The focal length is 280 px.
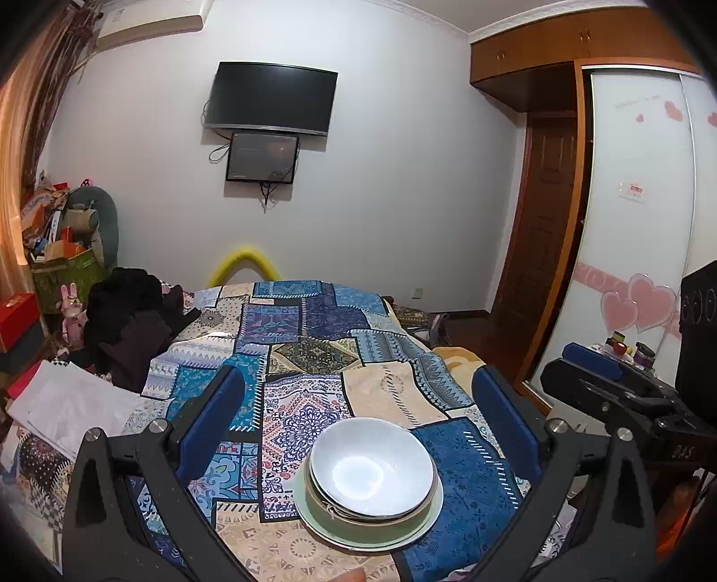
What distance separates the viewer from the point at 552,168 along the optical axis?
65.24 inches

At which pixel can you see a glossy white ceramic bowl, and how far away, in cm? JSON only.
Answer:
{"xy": [372, 468], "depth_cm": 30.2}

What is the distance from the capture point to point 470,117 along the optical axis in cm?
173.6

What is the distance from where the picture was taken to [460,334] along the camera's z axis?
2.184 metres

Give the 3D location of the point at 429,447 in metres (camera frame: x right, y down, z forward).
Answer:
(0.118, 0.264, 0.397)

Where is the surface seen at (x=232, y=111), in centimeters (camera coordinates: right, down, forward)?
(-70.6, -98.9, 118.2)

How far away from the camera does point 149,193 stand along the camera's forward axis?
1.225m

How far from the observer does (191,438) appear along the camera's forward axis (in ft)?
0.220

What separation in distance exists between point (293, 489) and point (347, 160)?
1690mm

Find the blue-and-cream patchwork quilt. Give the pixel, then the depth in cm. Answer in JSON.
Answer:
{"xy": [313, 359], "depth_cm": 64.1}

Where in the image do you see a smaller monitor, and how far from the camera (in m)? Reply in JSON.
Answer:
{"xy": [262, 157], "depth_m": 1.345}

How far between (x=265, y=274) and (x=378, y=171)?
38.66 inches

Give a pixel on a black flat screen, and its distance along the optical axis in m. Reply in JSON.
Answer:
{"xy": [271, 98], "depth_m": 1.228}

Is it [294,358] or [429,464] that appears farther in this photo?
[294,358]

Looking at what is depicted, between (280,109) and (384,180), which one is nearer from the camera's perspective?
(280,109)

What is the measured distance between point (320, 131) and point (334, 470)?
161.0 centimetres

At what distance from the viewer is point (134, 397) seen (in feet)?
1.515

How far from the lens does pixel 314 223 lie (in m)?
1.672

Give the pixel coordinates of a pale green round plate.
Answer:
(322,526)

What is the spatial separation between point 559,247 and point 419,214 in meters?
1.133

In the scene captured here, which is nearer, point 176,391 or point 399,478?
point 399,478

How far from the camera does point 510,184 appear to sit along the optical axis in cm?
209.6
